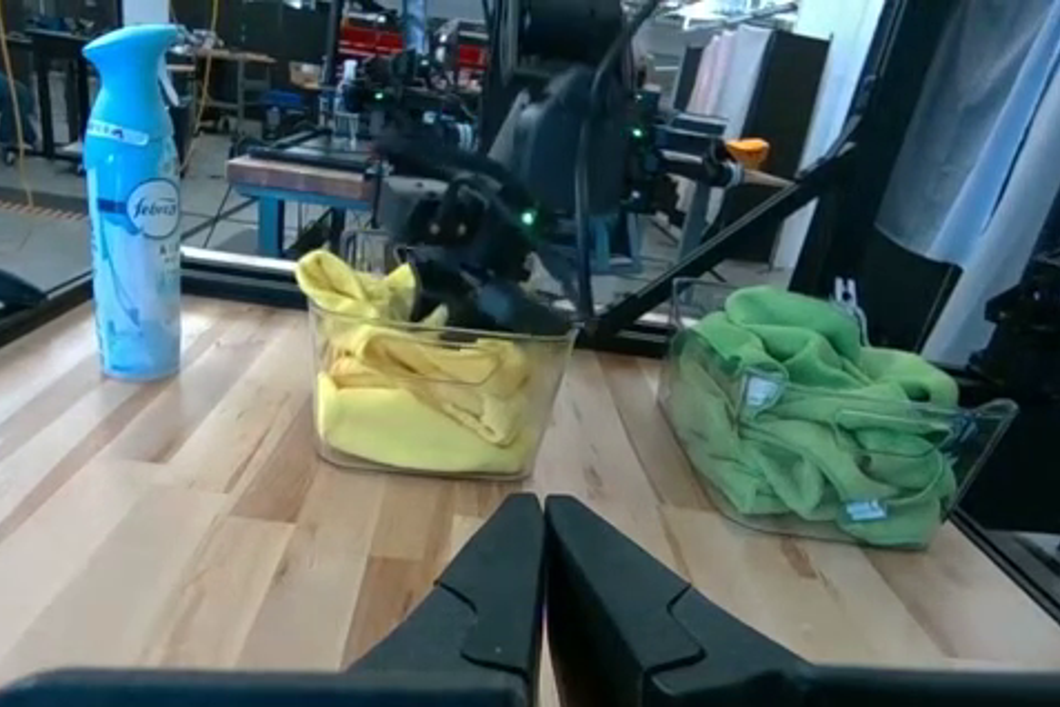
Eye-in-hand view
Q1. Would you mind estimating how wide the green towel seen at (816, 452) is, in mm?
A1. Something like 187 mm.

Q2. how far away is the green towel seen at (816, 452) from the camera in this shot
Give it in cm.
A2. Somewhere near 47.1 cm.

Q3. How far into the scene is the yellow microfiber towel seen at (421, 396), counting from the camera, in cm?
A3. Approximately 43.8 cm.

